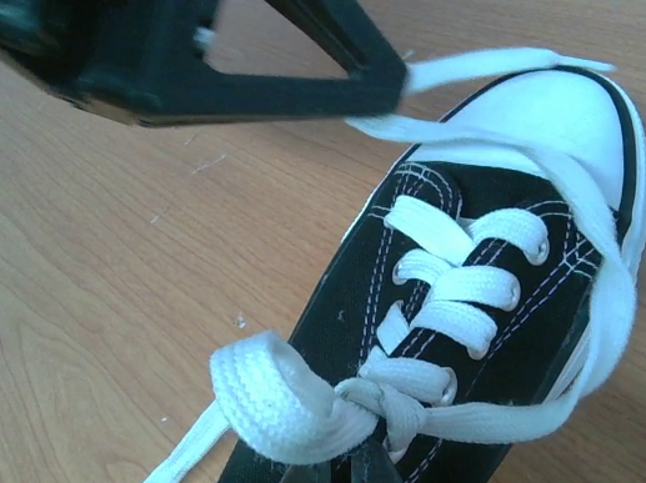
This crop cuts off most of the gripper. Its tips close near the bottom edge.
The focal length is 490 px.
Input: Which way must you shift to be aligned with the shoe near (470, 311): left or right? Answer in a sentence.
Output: From the hand's current position, the shoe near (470, 311) is to the right.
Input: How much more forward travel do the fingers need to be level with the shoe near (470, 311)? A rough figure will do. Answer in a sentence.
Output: The approach depth from the fingertips to the shoe near (470, 311) is about 0.03 metres.
